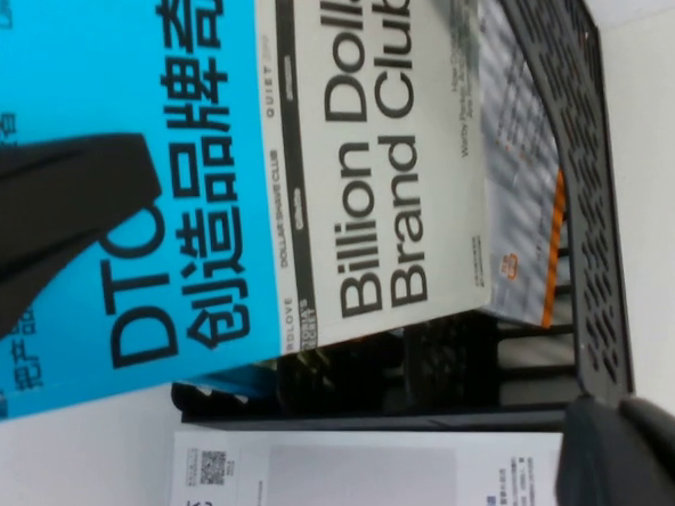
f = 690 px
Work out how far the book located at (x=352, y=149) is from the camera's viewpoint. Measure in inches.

Roughly 10.4 in from the viewpoint.

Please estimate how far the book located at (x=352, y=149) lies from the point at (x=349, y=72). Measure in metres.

Roughly 0.029 m in a straight line.

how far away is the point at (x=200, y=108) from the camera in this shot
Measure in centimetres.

I'd say 21.9 cm.

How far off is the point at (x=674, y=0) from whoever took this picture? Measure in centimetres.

Depth: 43.2 cm.

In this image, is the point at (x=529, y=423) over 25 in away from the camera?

no

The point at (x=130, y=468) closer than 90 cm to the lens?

yes

